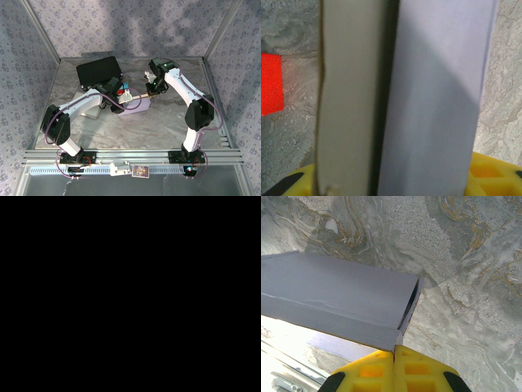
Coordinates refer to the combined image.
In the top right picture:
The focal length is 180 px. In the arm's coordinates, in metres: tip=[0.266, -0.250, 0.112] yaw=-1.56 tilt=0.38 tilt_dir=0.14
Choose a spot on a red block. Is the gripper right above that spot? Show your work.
Red block: pixel (271, 83)
Spot straight below the gripper: (413, 115)
Gap right in the image ≈ -0.142 m
Gap up in the image ≈ 0.037 m
Image right, in the arm's axes = (cos(yaw), sin(yaw)) = (cos(-1.56), sin(-1.56)) = (0.011, -1.000)
Image up, in the arm's axes = (-sin(yaw), cos(yaw)) = (1.000, 0.011)
Move = gap right × image right + gap up × image up = -0.142 × (0.011, -1.000) + 0.037 × (1.000, 0.011) = (0.035, 0.142) m
New position = tip + move = (0.266, -0.250) + (0.035, 0.142) = (0.301, -0.108) m
Length of the move = √(0.035² + 0.142²) = 0.146 m
Lined up (within 0.02 m)? 0.146 ≥ 0.02, so no
